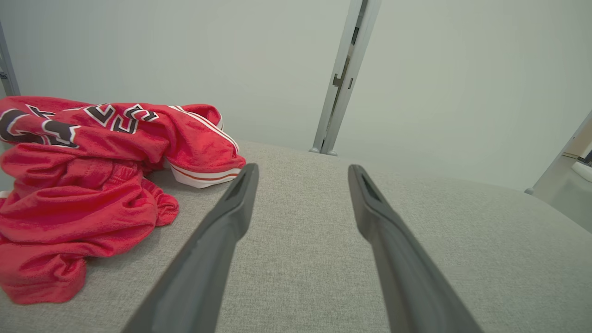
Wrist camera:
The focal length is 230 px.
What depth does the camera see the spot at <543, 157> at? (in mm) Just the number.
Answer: 882
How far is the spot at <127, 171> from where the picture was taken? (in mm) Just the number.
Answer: 223
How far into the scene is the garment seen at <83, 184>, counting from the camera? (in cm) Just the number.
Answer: 19.7
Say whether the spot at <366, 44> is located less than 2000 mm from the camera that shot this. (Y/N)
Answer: Y
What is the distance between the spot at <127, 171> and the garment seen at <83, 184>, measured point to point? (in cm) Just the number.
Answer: 3.7
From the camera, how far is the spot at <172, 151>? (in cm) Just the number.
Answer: 26.8
